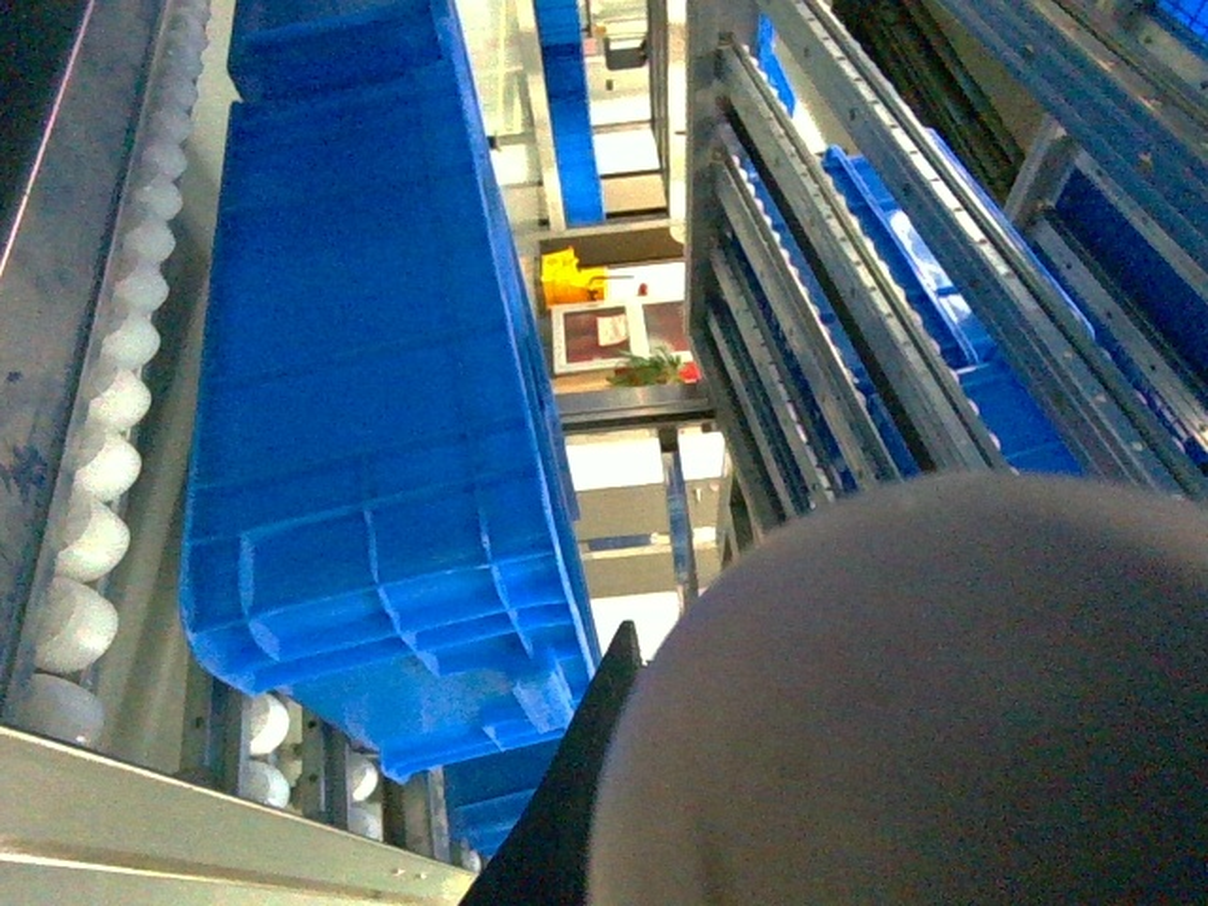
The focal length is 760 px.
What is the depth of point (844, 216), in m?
0.808
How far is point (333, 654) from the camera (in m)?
0.346
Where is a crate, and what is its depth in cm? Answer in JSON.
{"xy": [384, 570], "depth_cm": 31.3}
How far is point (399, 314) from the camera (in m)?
0.390
